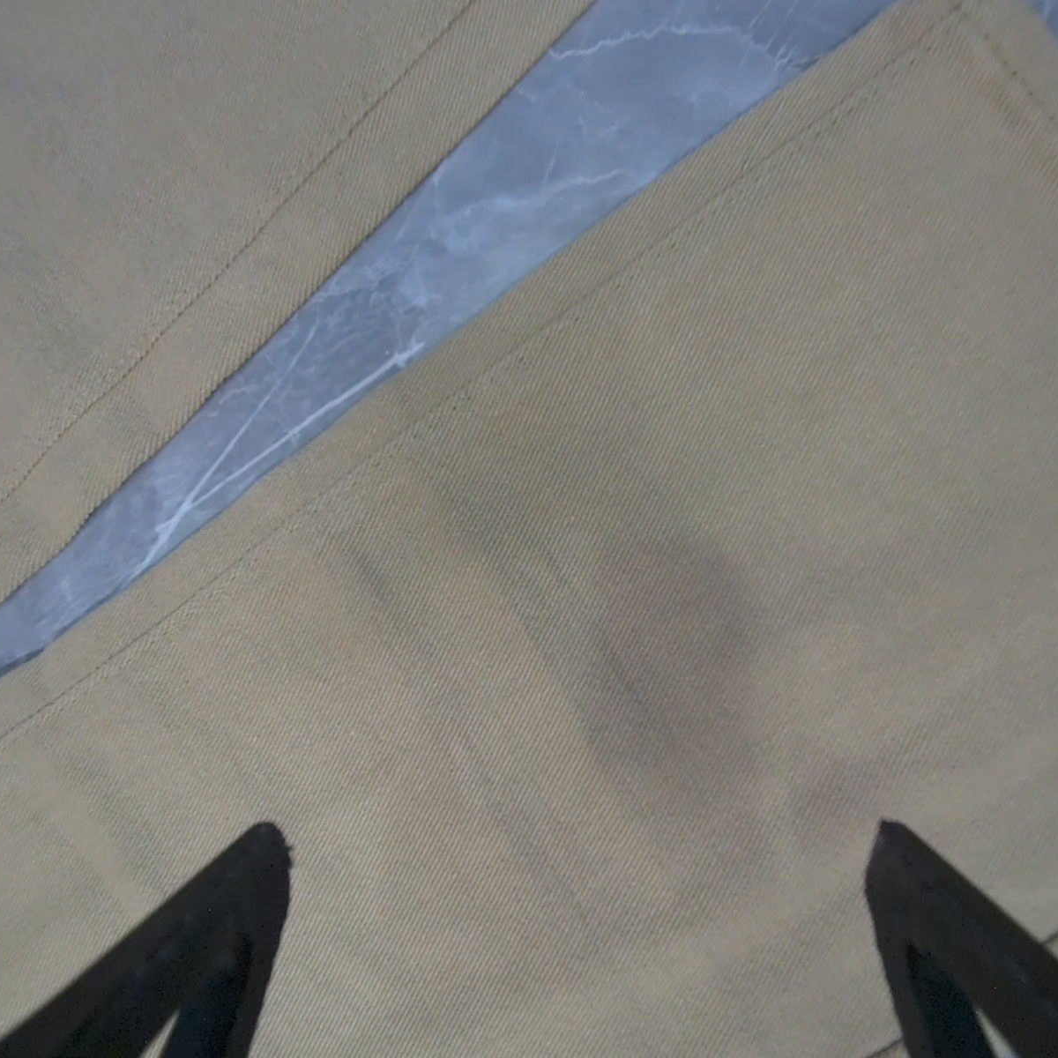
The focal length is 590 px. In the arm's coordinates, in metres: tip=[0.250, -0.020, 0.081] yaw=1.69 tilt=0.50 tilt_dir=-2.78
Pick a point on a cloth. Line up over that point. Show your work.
Cloth: at (880, 497)
Where the gripper would land: (615, 716)
Gap right in the image ≈ 0.070 m
Gap up in the image ≈ 0.058 m
Image right, in the arm's axes = (cos(yaw), sin(yaw)) = (cos(1.69), sin(1.69)) = (-0.119, 0.993)
Image up, in the arm's axes = (-sin(yaw), cos(yaw)) = (-0.993, -0.119)
Move = gap right × image right + gap up × image up = 0.070 × (-0.119, 0.993) + 0.058 × (-0.993, -0.119) = (-0.066, 0.063) m
New position = tip + move = (0.250, -0.020) + (-0.066, 0.063) = (0.184, 0.043) m
Length of the move = √((-0.066)² + 0.063²) = 0.091 m
Lined up before moving (within 0.02 m)? 0.091 ≥ 0.02, so no
